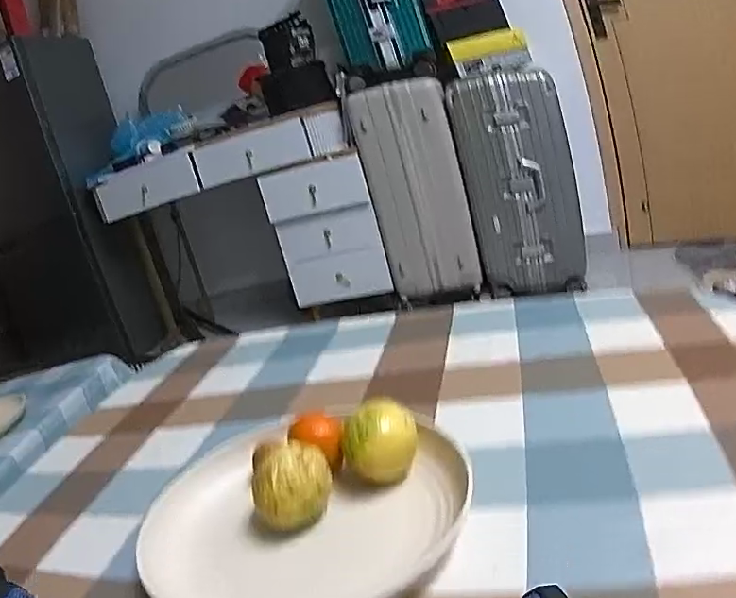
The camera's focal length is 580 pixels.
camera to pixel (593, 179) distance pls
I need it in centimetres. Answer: around 262 cm
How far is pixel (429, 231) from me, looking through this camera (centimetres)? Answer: around 209 cm
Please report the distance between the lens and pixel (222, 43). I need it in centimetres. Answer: around 246 cm
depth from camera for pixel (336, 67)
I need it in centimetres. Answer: around 212 cm
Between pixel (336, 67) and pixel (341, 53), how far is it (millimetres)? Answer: around 65 mm
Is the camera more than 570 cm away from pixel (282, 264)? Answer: no
